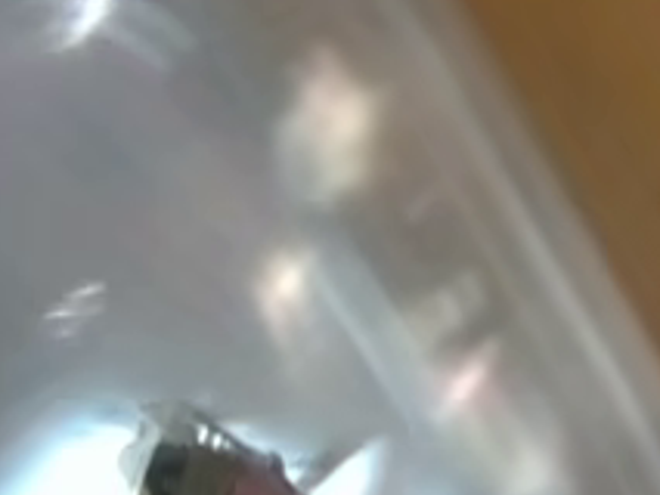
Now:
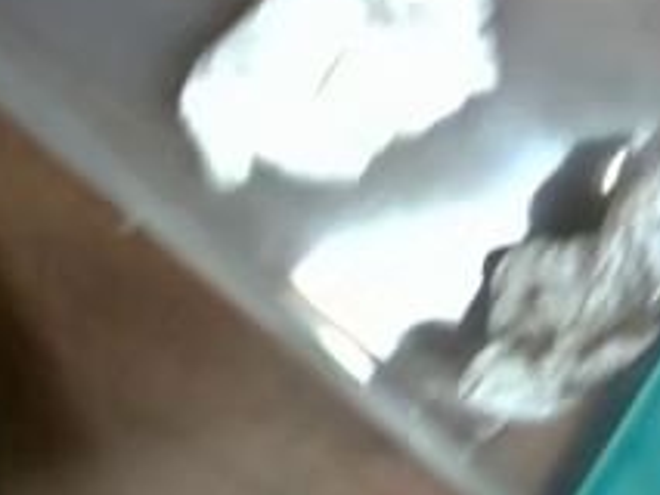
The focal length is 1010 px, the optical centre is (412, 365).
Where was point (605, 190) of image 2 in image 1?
out of view
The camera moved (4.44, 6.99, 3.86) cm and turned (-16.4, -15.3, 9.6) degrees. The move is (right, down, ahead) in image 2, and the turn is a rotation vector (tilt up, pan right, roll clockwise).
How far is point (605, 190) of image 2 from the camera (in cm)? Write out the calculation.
Same point in image 1: out of view, so can't triangulate
Depth ≈ 31.5 cm
